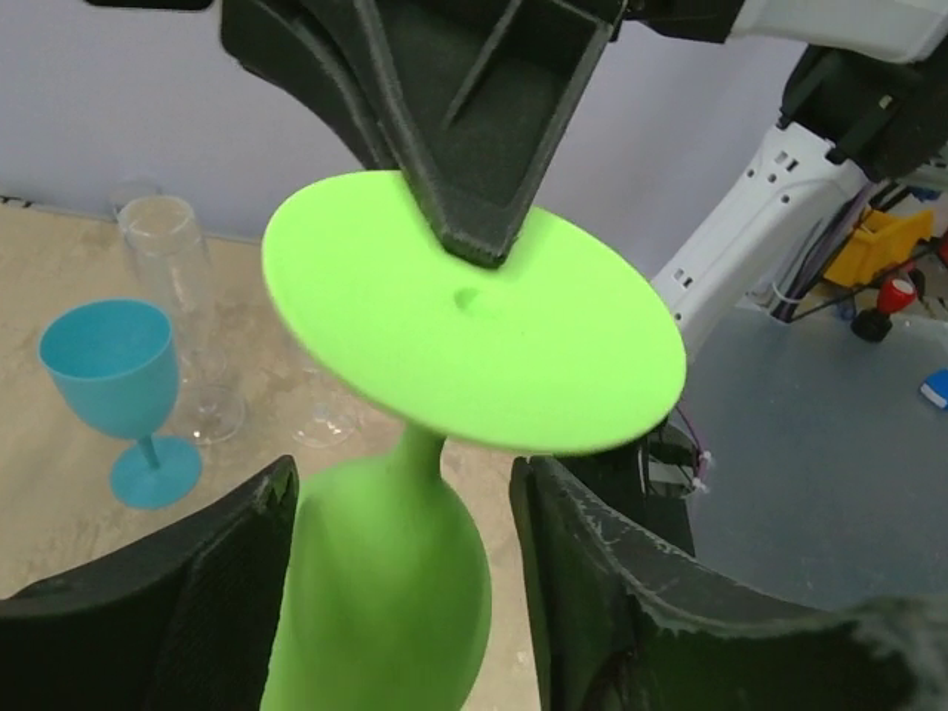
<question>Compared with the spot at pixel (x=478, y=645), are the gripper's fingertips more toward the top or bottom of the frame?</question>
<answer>top</answer>
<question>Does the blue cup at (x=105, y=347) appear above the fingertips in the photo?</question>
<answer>yes</answer>
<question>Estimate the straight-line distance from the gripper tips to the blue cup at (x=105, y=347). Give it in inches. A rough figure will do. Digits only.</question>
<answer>16</answer>
